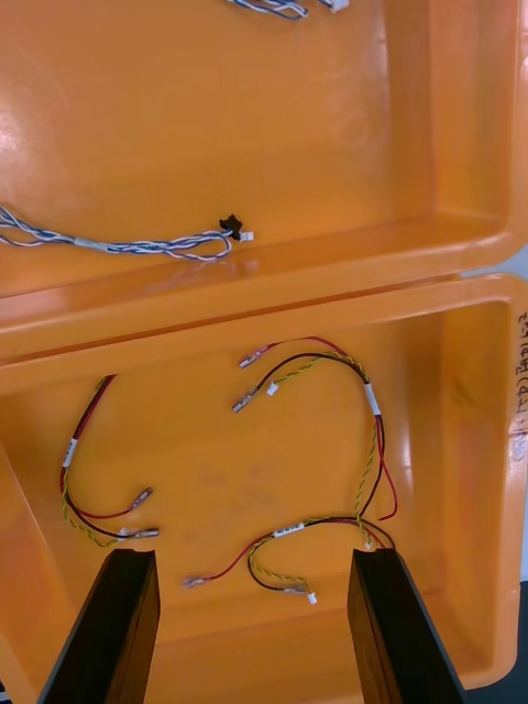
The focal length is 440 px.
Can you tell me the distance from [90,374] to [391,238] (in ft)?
0.552

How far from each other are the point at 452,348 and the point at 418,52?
17.0cm

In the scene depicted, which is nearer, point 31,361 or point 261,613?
point 31,361

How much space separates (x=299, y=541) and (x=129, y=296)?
0.236 metres

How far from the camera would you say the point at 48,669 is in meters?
0.299

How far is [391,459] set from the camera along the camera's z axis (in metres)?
0.317

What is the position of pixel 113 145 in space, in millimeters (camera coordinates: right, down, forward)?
(-75, -110, 230)

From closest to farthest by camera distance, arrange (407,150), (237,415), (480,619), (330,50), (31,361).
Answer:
1. (31,361)
2. (330,50)
3. (407,150)
4. (237,415)
5. (480,619)

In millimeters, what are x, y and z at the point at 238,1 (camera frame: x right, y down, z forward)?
(-8, -172, 210)

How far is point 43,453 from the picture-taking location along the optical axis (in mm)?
291

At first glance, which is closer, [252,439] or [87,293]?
[87,293]

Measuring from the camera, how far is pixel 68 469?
29.6 cm

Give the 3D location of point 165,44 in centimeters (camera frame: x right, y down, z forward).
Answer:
(-4.5, -15.5, 21.6)

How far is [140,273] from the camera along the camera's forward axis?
25.1 cm

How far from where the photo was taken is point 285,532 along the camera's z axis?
32.7 centimetres

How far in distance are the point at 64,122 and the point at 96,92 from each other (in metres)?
0.023

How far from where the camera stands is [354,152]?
24.3 centimetres

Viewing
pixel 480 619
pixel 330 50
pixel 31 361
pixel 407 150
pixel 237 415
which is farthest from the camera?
pixel 480 619

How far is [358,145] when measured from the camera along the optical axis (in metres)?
0.241

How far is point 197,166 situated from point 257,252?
0.188 feet

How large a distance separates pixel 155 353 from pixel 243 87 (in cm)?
14.7

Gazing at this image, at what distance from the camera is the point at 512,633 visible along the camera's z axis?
30.4 centimetres
